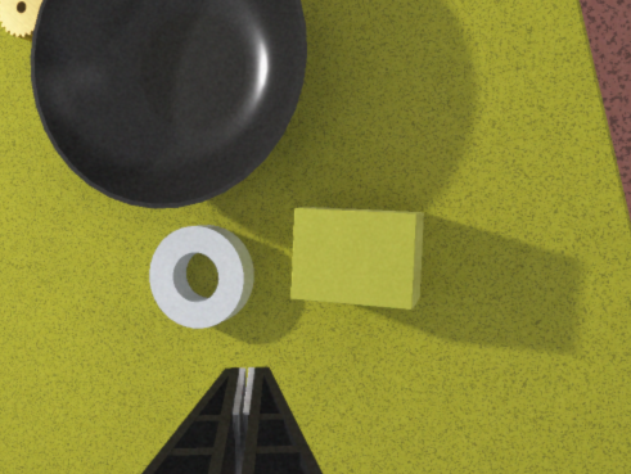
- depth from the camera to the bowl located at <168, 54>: 17 in.
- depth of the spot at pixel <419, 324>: 15 in.
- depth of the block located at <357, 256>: 14 in.
